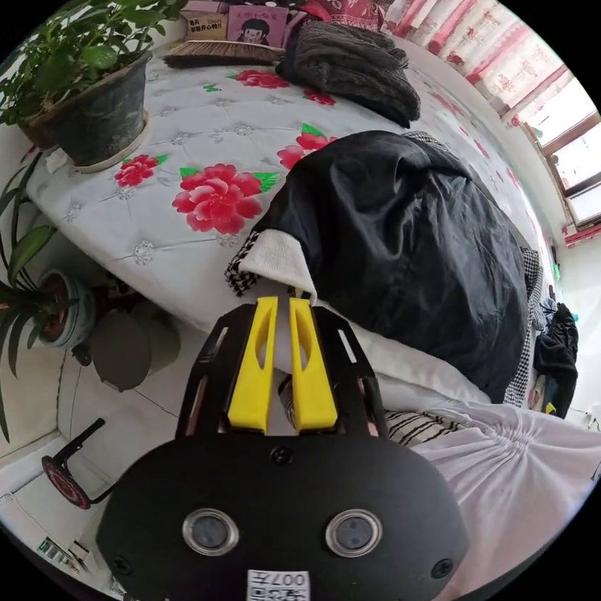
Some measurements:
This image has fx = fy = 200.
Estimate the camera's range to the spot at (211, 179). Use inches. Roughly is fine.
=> Around 9 in
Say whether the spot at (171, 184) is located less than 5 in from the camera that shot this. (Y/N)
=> N
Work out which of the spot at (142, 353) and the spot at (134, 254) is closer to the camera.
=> The spot at (134, 254)
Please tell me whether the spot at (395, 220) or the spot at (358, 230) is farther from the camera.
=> The spot at (395, 220)
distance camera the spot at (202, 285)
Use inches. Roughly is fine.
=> Around 9 in
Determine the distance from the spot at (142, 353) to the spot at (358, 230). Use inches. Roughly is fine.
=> Around 28 in
